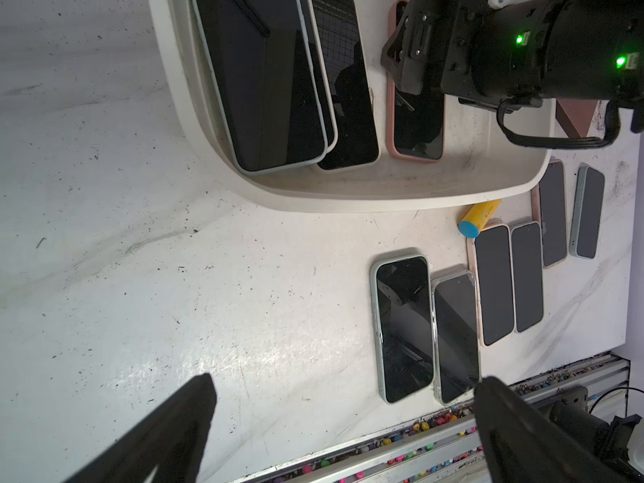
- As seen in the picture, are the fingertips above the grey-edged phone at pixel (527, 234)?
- no
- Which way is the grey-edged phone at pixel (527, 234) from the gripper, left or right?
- right
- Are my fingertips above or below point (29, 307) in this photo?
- below
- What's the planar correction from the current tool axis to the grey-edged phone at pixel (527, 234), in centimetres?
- 26.6 centimeters right / 8.9 centimeters down
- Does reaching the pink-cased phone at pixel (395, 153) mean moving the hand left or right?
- right
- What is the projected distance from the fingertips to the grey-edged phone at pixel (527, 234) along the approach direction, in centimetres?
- about 29.9 centimeters
